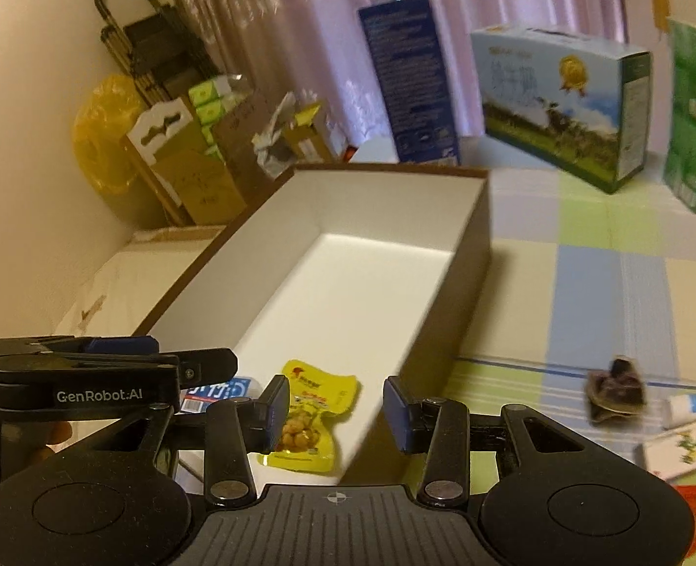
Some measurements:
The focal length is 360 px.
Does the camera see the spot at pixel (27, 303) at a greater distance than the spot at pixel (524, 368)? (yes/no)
Yes
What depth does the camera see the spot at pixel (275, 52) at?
Approx. 142.0cm
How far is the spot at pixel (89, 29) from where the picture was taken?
Approx. 100.6cm
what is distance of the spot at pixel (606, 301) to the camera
Approx. 31.4cm
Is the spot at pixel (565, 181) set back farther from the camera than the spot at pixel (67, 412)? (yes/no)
Yes
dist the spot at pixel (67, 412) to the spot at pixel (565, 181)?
Approx. 59.0cm
